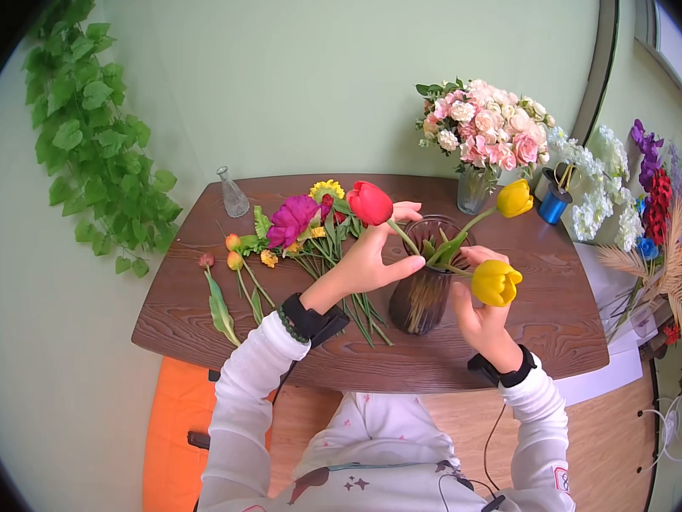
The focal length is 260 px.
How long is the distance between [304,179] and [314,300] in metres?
0.540

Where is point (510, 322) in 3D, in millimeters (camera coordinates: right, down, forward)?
(344, 132, 439)

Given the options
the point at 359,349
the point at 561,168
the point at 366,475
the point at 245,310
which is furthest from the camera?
the point at 561,168

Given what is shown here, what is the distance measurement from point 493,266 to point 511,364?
17.5 cm

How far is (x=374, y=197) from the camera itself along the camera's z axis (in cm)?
24.3

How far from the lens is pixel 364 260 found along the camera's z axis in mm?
298

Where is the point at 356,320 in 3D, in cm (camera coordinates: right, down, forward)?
(2.9, 11.9, 47.7)

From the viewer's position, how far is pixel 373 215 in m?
0.248

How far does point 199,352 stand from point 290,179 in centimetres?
54.7

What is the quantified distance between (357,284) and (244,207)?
1.697 ft

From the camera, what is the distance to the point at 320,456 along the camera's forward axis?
1.454ft

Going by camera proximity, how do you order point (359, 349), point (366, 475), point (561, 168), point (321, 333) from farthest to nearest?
point (561, 168), point (359, 349), point (321, 333), point (366, 475)

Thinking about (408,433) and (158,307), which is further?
(158,307)

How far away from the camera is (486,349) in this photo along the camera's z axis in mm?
260

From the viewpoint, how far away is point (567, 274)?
48.8cm

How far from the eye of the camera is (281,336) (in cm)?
30.3

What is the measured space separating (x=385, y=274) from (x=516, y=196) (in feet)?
0.570

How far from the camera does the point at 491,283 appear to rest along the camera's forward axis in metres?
0.179

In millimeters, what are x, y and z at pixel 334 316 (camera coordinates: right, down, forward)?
(-9, 82, 348)

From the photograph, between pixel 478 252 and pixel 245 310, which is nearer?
pixel 478 252

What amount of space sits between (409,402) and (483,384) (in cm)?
19.4

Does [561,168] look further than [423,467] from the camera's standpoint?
Yes

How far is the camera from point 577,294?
1.482 feet
